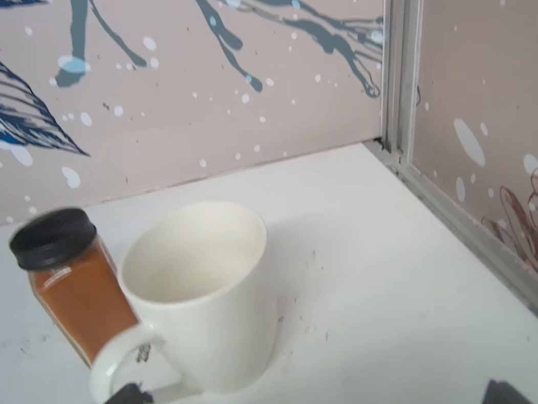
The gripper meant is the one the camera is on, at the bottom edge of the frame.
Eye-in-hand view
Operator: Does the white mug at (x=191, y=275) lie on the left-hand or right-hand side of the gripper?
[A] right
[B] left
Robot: [B] left
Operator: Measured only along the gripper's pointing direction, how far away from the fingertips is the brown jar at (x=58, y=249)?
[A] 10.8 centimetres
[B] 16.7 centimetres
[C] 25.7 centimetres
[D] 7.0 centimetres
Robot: [A] 10.8 centimetres
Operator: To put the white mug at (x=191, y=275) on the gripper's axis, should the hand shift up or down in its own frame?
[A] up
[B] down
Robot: [B] down
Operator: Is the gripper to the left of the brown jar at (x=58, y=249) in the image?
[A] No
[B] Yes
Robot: [A] No
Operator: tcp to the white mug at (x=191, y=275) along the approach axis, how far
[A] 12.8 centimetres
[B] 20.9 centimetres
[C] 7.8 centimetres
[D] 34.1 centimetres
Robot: [A] 12.8 centimetres
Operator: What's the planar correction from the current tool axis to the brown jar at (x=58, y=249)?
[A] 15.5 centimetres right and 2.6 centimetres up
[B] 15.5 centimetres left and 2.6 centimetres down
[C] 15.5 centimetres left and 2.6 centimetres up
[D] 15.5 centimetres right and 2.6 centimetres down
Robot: [B] 15.5 centimetres left and 2.6 centimetres down
